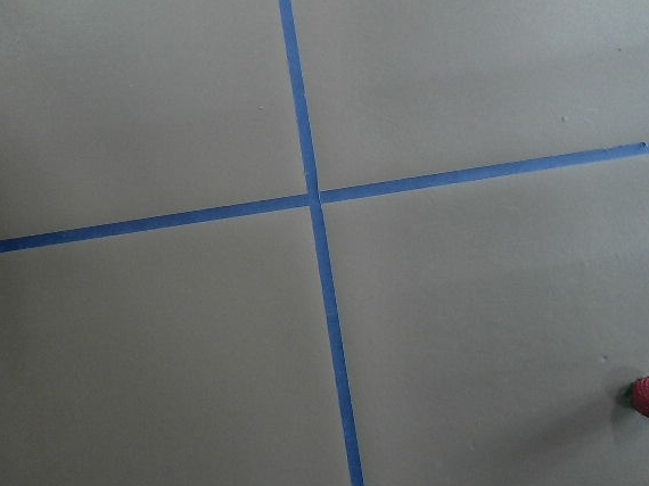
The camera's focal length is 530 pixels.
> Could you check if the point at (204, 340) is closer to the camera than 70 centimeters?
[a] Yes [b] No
[a] Yes
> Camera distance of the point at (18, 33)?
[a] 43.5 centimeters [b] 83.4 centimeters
[a] 43.5 centimeters
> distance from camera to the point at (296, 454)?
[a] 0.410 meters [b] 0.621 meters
[a] 0.410 meters
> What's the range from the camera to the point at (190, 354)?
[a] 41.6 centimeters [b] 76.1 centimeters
[a] 41.6 centimeters
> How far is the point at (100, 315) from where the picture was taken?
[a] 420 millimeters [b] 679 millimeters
[a] 420 millimeters
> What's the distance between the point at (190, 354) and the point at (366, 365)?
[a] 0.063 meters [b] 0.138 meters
[b] 0.138 meters
